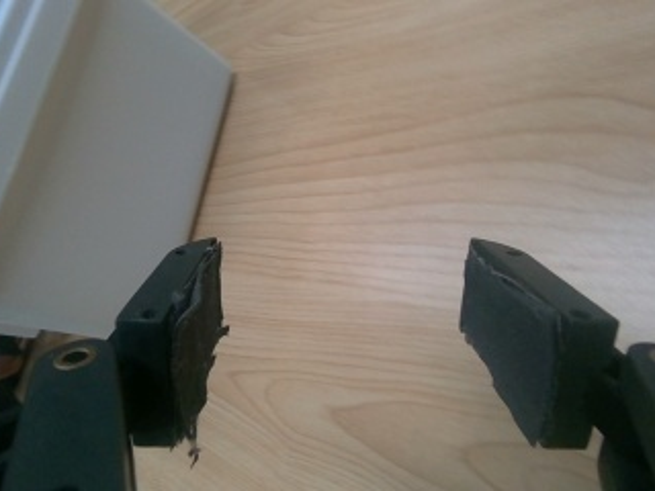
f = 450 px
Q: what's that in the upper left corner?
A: a pale grey box-like object
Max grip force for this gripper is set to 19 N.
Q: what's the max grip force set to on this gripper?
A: The max grip force is set to 19 N.
Q: nearer the camera? the box located at 74,185 or point 467,80
A: Point 467,80
Q: Depth check: which is nearer the camera, point 570,78 or point 287,64?
A: Point 570,78
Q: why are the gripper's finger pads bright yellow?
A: They aren't yellow, the finger pads are black.
Q: Is the separation between point 101,224 and the camera under 160mm? Reply YES or NO.
A: NO
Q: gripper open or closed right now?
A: open, nothing between the fingers
Q: depth from camera for point 109,93
Measure in millimetres.
A: Approximately 257mm
